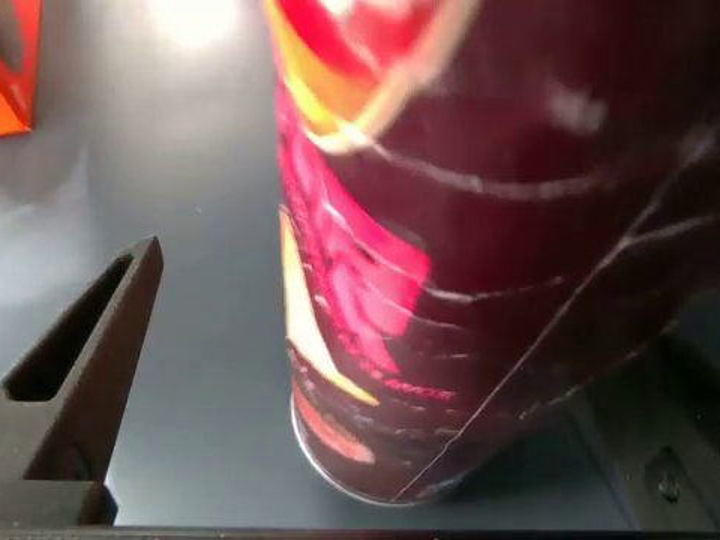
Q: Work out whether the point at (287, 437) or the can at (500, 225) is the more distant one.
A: the point at (287, 437)
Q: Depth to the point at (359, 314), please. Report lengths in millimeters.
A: approximately 62 mm
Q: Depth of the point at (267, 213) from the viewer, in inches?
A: approximately 8.7 in
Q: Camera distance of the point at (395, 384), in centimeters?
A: approximately 7.0 cm
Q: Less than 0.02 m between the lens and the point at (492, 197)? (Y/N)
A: N
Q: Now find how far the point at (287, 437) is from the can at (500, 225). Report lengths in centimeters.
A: approximately 14.7 cm
